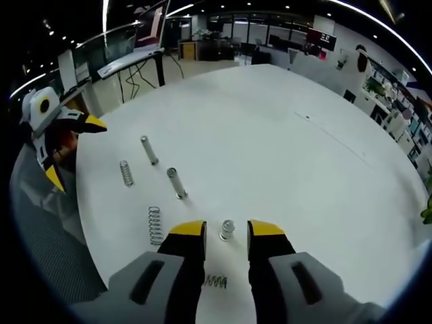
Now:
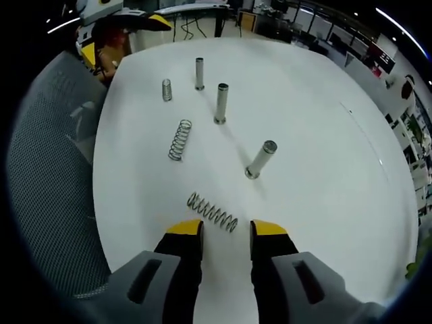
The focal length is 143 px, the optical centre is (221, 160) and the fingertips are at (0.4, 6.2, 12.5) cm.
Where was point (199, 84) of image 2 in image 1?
[153, 159]
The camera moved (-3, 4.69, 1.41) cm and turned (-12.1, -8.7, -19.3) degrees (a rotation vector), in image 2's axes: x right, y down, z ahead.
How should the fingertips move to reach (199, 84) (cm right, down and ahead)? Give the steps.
Same point in image 1: (153, 159)
Lens distortion: too large to triangulate
Estimated depth ~ 21.7 cm
Right of the camera ~ -3.7 cm
Down from the camera ~ -12.9 cm
Offset = (right, down, depth) - fingertips = (-3.7, -12.9, 21.7) - (0.4, 6.2, 12.5) = (-4.1, -19.1, 9.2) cm
Is that point where the fingertips would close? no
